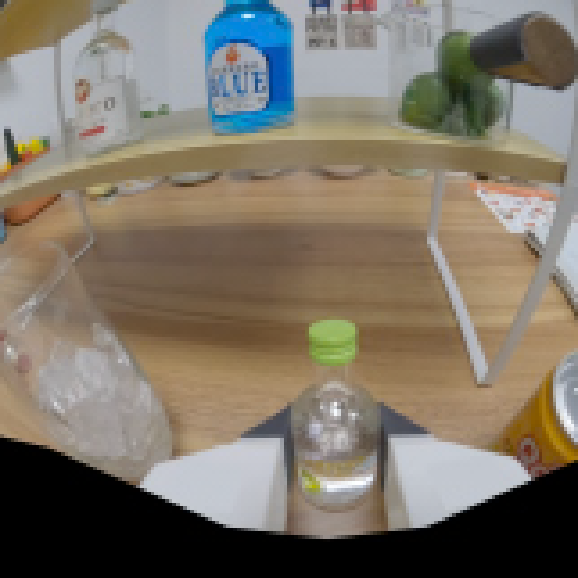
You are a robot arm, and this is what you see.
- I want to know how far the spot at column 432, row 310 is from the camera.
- 24.8 cm
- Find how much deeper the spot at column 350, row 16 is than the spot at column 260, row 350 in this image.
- 101.1 cm
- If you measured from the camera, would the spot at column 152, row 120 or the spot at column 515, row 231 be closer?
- the spot at column 152, row 120
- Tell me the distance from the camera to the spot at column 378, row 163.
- 10.2 cm
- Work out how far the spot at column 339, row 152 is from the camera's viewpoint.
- 10.2 cm
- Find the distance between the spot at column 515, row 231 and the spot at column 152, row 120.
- 45.3 cm
